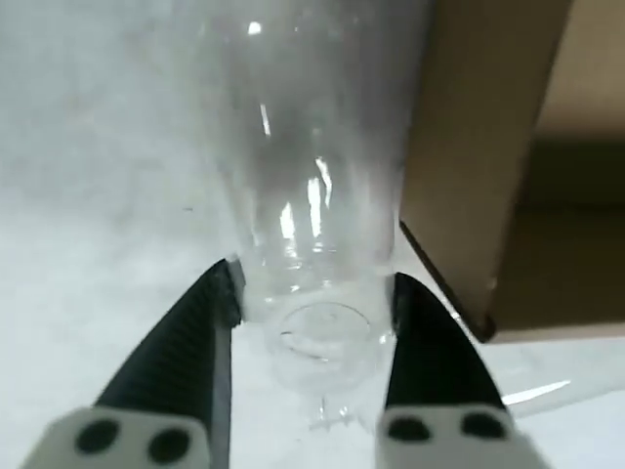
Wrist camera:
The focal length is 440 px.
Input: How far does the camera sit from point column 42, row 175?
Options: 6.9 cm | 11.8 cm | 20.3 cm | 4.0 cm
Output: 11.8 cm
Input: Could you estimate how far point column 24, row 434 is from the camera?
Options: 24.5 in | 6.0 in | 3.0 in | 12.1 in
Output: 6.0 in
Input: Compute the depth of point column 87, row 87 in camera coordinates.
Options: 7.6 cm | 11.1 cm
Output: 11.1 cm
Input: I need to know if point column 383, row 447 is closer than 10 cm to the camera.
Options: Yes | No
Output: Yes
